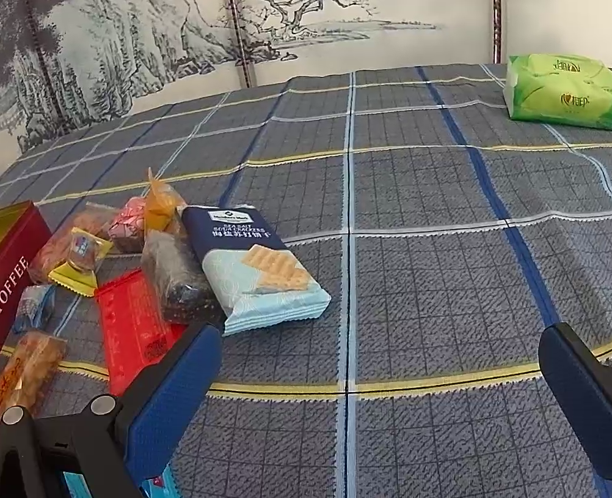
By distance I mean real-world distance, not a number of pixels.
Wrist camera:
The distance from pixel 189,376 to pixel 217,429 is 3.3 in.
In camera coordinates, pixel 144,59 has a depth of 26.4 in.
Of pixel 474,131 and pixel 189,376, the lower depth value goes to pixel 189,376.
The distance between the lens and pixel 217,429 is 6.3 in.
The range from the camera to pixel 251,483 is 5.4 in.
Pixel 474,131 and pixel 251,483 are 13.4 in apart.
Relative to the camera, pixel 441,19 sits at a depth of 22.1 in.
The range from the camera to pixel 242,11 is 24.0 in.
